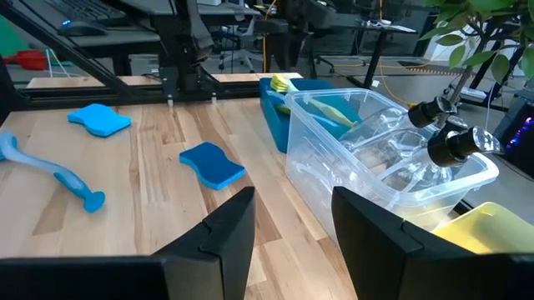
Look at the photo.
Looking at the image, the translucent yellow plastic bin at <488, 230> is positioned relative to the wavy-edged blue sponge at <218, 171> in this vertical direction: down.
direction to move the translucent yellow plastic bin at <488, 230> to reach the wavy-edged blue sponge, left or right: left
